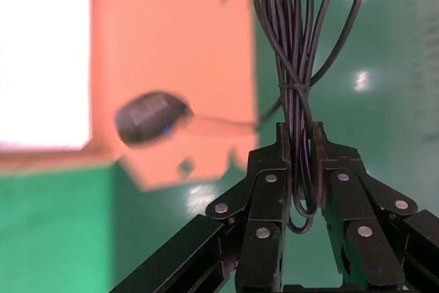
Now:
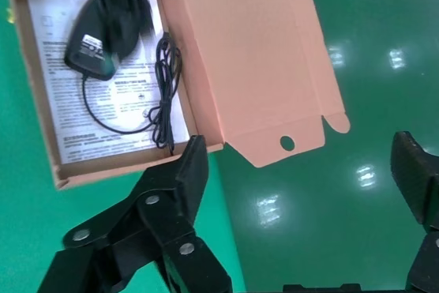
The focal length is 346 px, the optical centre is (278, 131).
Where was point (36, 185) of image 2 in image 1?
out of view
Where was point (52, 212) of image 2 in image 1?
out of view
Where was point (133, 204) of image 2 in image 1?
on the gripper
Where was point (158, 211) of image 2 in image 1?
on the gripper
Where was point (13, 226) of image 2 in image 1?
out of view
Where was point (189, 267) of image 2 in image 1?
on the gripper
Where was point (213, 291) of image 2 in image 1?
on the gripper
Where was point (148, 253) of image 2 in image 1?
on the gripper
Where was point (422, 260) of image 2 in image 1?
on the gripper
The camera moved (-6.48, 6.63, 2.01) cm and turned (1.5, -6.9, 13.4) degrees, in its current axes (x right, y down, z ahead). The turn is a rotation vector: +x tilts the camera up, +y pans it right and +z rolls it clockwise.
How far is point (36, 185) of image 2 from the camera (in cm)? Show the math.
In image 1: out of view, so can't triangulate
Estimated depth ≈ 34.5 cm
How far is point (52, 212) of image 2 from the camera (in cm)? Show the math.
In image 1: out of view, so can't triangulate
Estimated depth ≈ 34.7 cm
